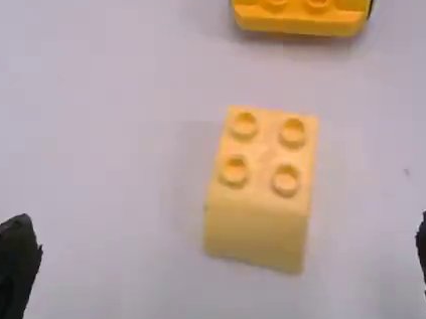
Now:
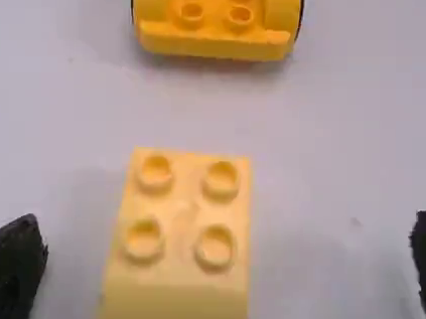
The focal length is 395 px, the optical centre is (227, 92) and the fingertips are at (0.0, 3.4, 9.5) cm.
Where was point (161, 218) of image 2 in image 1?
[247, 156]
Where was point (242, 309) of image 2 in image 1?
[303, 224]
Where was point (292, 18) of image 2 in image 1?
[364, 0]
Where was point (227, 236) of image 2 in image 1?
[295, 173]
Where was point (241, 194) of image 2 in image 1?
[308, 143]
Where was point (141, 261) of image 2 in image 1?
[233, 184]
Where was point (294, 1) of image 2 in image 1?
out of view
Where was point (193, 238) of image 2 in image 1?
[271, 172]
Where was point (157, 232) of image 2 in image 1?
[245, 166]
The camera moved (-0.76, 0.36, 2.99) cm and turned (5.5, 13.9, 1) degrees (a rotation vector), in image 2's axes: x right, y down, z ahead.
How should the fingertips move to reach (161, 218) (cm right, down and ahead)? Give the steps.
Match in image 1: (247, 156)
Lens distortion: small
With the camera's turn undone = (247, 156) rotated by (-5.5, -13.9, -1) degrees = (151, 198)
Disparity in y = 198 - 218 = -20 px
Pixels from centre = 198 - 92 = 106 px
Depth = (focal length * move down - pixels from centre * move ahead) / disparity = (395 * 0.36 - 106 * 2.99) / (-20) = (142.2 - 316.94) / (-20) = -174.74 / (-20) = 8.7 cm
Right of the camera = (x - centre x) * depth / focal length = (161 - 227) * 8.7 / 395 = -1.5 cm
Down from the camera = (y - centre y) * depth / focal length = (218 - 92) * 8.7 / 395 = 2.8 cm
From the fingertips = (right, down, depth) - fingertips = (-1.5, 2.8, 8.7) - (0.0, 3.4, 9.5) = (-1.5, -0.6, -0.8) cm
Is that point where the fingertips would close? yes
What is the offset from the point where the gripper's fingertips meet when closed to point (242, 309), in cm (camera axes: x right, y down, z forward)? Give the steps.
Match in image 1: (303, 224)
Lens distortion: small
With the camera's turn undone = (303, 224) rotated by (-5.5, -13.9, -1) degrees = (210, 264)
Disparity in y = 264 - 309 = -45 px
Pixels from centre = 264 - 92 = 172 px
Depth = (focal length * move down - pixels from centre * move ahead) / disparity = (395 * 0.36 - 172 * 2.99) / (-45) = (142.2 - 514.28) / (-45) = -372.08 / (-45) = 8.3 cm
Right of the camera = (x - centre x) * depth / focal length = (242 - 227) * 8.3 / 395 = 0.3 cm
Down from the camera = (y - centre y) * depth / focal length = (309 - 92) * 8.3 / 395 = 4.6 cm
From the fingertips = (right, down, depth) - fingertips = (0.3, 4.6, 8.3) - (0.0, 3.4, 9.5) = (0.3, 1.2, -1.2) cm
Is that point where the fingertips would close? yes
